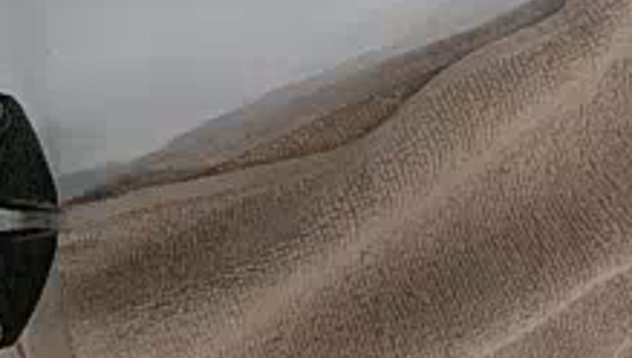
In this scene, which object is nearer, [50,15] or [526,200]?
[50,15]

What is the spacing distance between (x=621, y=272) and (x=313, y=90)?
0.456 feet

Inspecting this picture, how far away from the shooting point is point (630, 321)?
25.9cm

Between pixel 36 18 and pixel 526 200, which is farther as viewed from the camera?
pixel 526 200

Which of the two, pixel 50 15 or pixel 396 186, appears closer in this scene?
pixel 50 15

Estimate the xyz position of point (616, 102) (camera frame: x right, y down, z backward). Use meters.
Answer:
(0.108, -0.027, -0.237)

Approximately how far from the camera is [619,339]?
26.0cm

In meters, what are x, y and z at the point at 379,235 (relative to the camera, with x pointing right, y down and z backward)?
(0.022, 0.020, -0.227)

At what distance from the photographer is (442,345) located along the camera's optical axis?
0.229 m

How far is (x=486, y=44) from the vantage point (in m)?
0.219

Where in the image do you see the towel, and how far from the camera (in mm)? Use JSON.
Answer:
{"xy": [454, 235], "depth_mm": 235}

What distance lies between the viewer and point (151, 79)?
7.91 inches

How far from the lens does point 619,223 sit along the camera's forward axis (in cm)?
23.5

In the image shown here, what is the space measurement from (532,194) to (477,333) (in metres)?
0.054

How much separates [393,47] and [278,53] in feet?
0.131

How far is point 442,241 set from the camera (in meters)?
0.234

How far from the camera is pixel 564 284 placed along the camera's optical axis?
23.3 centimetres

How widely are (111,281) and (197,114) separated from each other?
0.066 meters
